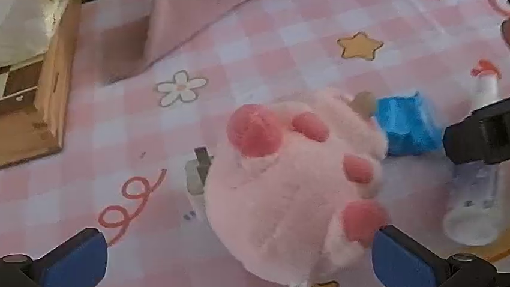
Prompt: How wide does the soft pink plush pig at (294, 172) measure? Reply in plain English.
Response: Approximately 3.2 inches.

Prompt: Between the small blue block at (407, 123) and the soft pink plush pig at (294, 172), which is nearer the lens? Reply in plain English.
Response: The soft pink plush pig sits closer.

